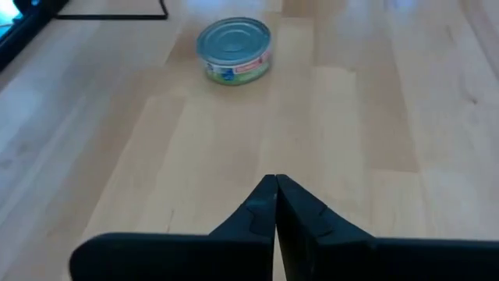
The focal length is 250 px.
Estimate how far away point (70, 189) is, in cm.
23.1
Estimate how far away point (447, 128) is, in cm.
22.3
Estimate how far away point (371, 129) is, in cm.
23.2
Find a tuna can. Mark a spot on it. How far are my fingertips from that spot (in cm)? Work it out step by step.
Where the fingertips would meet: pixel (275, 187), depth ~ 11.0 cm
Tuna can: pixel (235, 50), depth ~ 27.1 cm
Forward = object depth - fingertip depth = 27.1 - 11.0 = 16.1 cm
Right of the fingertips ~ -2.8 cm
Down from the fingertips ~ -11.9 cm
Total distance = sqrt(forward**2 + right**2 + down**2) = sqrt(16.1**2 + (-2.8)**2 + (-11.9)**2) = 20.2 cm
